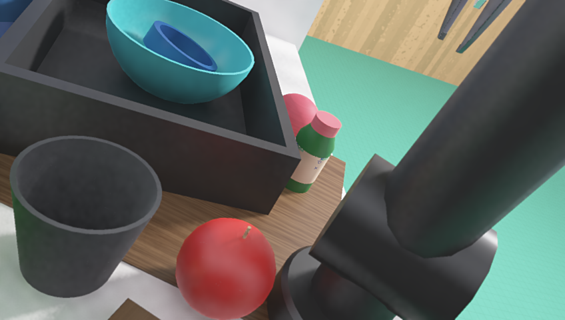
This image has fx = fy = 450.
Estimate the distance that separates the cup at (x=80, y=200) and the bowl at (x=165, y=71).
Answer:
about 18.0 centimetres
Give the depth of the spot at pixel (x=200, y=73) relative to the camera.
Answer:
about 46.1 centimetres
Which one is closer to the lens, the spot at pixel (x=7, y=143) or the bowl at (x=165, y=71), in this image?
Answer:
the spot at pixel (x=7, y=143)
